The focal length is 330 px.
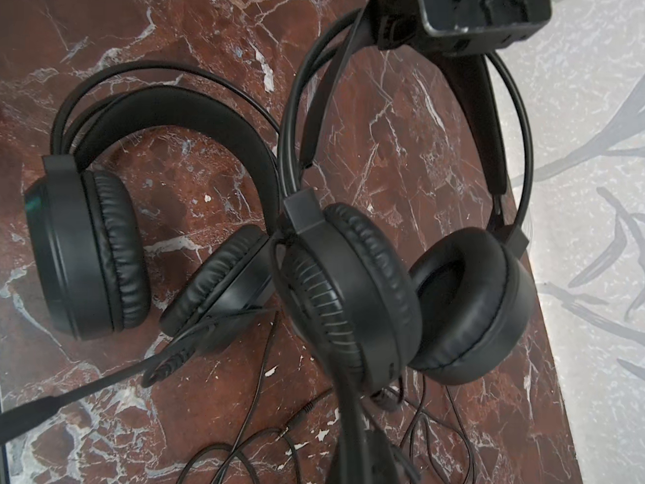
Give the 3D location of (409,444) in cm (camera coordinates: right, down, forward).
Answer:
(10.6, 22.9, 38.2)

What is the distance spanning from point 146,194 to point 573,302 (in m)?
0.688

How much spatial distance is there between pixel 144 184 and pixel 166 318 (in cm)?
13.2

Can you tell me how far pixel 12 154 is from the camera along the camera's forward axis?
27.2 centimetres

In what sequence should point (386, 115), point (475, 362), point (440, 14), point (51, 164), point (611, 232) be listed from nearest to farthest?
point (440, 14)
point (475, 362)
point (51, 164)
point (386, 115)
point (611, 232)

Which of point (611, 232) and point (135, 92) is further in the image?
point (611, 232)

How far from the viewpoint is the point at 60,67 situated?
299 mm

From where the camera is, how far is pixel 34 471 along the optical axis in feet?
0.781

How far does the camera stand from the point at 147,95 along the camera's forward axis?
0.280 m

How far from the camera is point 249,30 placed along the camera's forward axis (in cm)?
39.5

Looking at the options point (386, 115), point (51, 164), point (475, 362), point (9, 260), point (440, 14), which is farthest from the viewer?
point (386, 115)

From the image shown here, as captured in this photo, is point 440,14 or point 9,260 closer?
point 440,14

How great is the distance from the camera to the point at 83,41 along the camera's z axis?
311 mm

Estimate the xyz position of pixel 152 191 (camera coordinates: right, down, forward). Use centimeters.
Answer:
(-14.7, -4.0, 31.0)

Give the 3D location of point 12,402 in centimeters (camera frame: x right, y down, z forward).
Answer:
(-20.5, 10.1, 24.1)

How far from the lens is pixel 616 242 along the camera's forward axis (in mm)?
508

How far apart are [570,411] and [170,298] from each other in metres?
0.720

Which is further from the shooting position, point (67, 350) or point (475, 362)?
point (67, 350)

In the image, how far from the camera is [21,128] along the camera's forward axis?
278 mm

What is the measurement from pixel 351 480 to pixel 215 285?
0.564 feet

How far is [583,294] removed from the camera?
553mm

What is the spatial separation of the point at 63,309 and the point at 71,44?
22.9cm

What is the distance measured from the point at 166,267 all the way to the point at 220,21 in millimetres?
256
